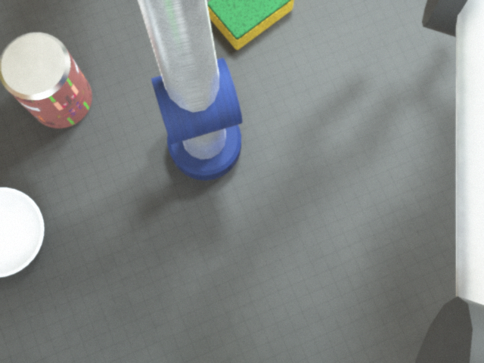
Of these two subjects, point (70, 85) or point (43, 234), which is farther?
point (43, 234)

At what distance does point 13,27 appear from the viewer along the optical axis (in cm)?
79.4

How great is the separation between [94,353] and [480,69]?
51.6 centimetres

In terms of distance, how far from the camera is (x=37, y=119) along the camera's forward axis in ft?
2.461

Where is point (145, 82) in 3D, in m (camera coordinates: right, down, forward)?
(-0.116, -0.119, 0.780)

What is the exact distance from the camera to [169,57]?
50.6 centimetres

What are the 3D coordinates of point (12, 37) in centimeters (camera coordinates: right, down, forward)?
(-27.9, -17.5, 79.1)

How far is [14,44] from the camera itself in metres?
0.672

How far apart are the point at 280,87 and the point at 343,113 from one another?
8.1 centimetres

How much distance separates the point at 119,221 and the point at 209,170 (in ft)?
0.397

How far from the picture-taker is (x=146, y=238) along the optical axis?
0.742 m

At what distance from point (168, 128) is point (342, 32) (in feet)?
1.035

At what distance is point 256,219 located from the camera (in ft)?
2.451

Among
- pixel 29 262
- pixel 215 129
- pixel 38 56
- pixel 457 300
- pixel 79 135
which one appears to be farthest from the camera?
pixel 79 135

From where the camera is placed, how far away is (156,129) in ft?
2.520

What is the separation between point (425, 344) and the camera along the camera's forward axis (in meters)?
0.319

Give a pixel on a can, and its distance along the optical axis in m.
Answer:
[45,79], 0.664 m

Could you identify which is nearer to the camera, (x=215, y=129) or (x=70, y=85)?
(x=215, y=129)
